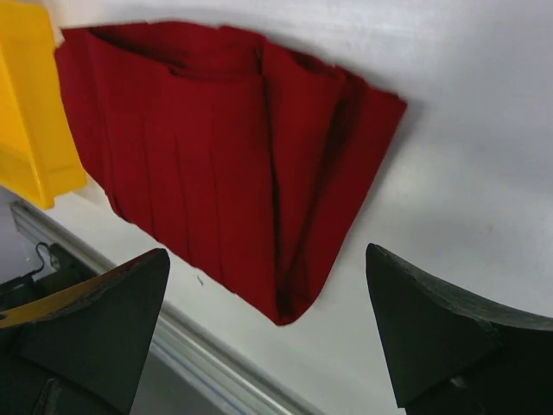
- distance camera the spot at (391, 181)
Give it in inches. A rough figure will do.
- The depth is 9 in.
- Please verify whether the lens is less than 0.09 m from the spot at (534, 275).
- No.
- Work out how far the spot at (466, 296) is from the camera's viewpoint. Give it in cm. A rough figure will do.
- I'd estimate 9 cm.
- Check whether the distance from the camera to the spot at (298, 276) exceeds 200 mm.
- Yes.
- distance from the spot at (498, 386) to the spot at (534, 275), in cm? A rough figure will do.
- It's about 16 cm.
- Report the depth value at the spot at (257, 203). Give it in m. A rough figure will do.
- Estimated at 0.24 m.
